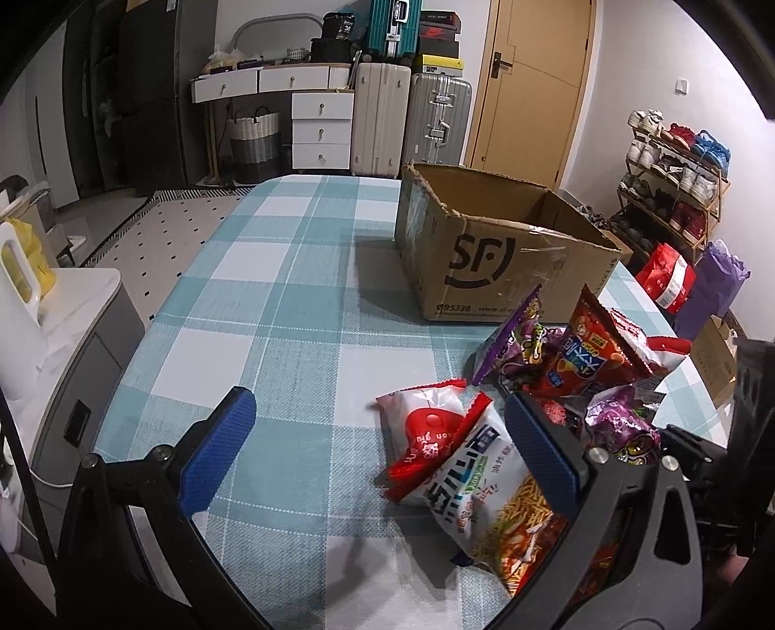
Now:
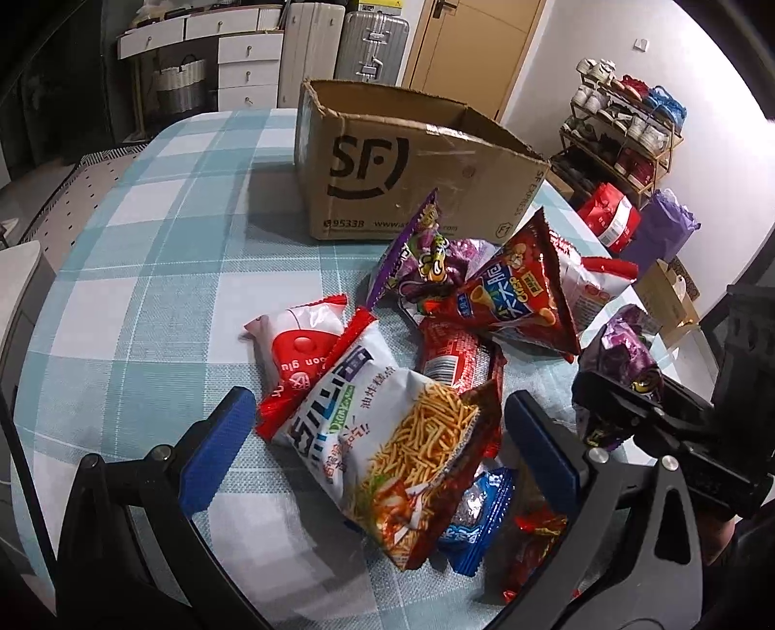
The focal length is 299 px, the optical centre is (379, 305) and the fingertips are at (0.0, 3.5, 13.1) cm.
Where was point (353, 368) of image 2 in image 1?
[484, 442]
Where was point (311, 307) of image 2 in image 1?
[438, 388]
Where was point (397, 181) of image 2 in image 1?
[502, 273]
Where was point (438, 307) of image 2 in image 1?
[533, 384]
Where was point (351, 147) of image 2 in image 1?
[469, 244]
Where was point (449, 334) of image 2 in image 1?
[543, 408]
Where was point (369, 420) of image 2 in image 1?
[497, 481]
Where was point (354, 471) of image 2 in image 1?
[485, 521]
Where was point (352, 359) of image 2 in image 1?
[482, 435]
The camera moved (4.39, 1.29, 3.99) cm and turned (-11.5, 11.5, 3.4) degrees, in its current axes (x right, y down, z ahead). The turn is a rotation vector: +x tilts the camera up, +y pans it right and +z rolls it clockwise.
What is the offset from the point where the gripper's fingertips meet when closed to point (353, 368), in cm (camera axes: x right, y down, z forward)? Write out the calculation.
Match in image 1: (484, 442)
Lens distortion: too large to triangulate
Depth ≈ 13.3 cm
Right of the camera = (x − centre x) × depth ÷ focal length = (353 − 379) × 13.3 ÷ 299 = -1.2 cm
Down from the camera = (y − centre y) × depth ÷ focal length = (368 − 305) × 13.3 ÷ 299 = 2.8 cm
Offset = (right, down, depth) − fingertips = (-1.2, 2.8, 13.3) − (0.0, 3.5, 13.1) = (-1.2, -0.7, 0.2) cm
Would closing now pinch that exact spot? yes
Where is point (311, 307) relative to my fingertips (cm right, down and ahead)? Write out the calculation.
Match in image 1: (438, 388)
Lens distortion: small
Without the rotation = (438, 388) rotated by (11.5, -11.5, -3.4) degrees = (379, 323)
Parallax in x = 379 − 311 = 68 px
Pixels from centre = 379 − 379 = 0 px
Depth = (focal length × move right − pixels from centre × move ahead) ÷ parallax = (299 × 4.39 − 0 × 3.99) ÷ 68 = (1312.61 − 0) ÷ 68 = 1312.61 ÷ 68 = 19.3 cm
Right of the camera = (x − centre x) × depth ÷ focal length = (311 − 379) × 19.3 ÷ 299 = -4.4 cm
Down from the camera = (y − centre y) × depth ÷ focal length = (307 − 305) × 19.3 ÷ 299 = 0.1 cm
Offset = (right, down, depth) − fingertips = (-4.4, 0.1, 19.3) − (0.0, 3.5, 13.1) = (-4.4, -3.4, 6.2) cm
Would closing now pinch that exact spot? no
